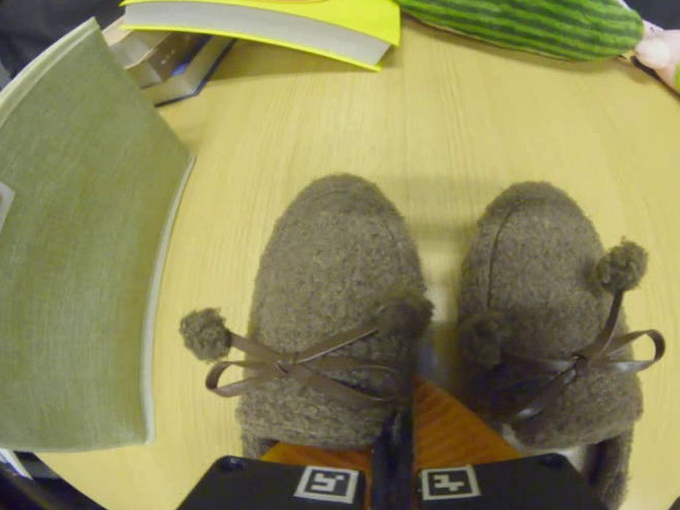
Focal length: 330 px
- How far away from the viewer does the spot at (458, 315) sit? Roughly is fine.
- 15 centimetres from the camera.
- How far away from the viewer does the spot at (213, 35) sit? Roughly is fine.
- 28 centimetres from the camera.
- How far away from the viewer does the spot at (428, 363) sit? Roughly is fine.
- 16 centimetres from the camera.
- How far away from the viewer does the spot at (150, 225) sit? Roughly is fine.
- 20 centimetres from the camera.
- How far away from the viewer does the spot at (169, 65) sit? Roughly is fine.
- 25 centimetres from the camera.
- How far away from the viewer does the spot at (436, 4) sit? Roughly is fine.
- 22 centimetres from the camera.
